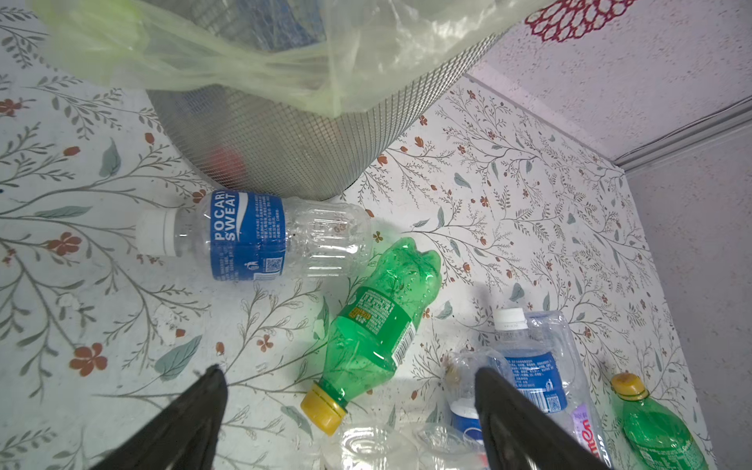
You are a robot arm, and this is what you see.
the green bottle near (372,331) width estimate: 6 centimeters.
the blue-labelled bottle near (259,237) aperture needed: 6 centimeters.
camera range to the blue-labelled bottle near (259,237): 17 centimeters.
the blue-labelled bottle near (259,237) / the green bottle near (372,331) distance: 10 centimeters.
